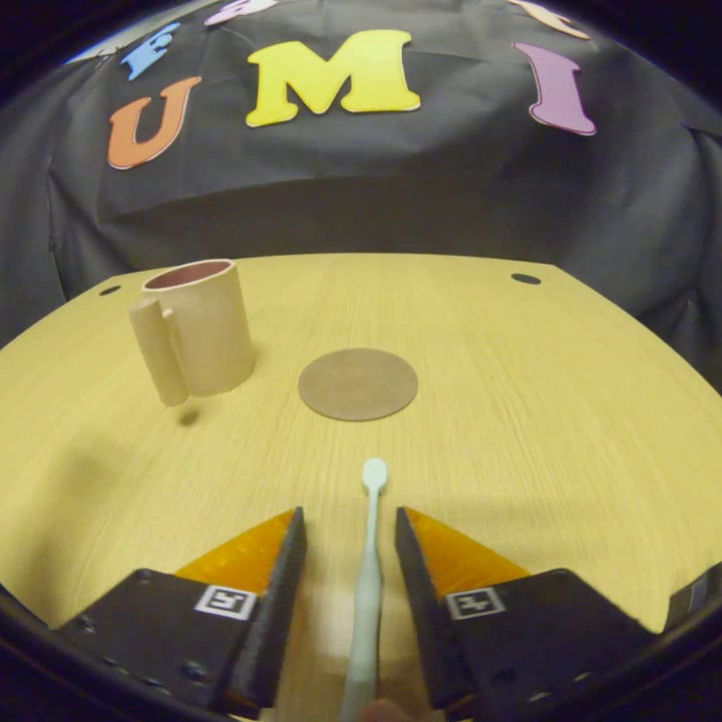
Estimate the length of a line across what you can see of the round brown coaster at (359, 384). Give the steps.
Physical size: about 9.1 cm
Opposite edges: (298, 384), (417, 384)
Apparent size = 417 - 298 = 119 px
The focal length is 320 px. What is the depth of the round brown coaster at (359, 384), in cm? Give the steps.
Distance = focal length * physical size / apparent size = 320 * 9.1 / 119 = 24.5 cm
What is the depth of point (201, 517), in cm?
14.3
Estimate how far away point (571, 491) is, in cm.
14.3
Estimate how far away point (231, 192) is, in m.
0.556
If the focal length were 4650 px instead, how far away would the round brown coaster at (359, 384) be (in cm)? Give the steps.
Distance = focal length * physical size / apparent size = 4650 * 9.1 / 119 = 355.6 cm
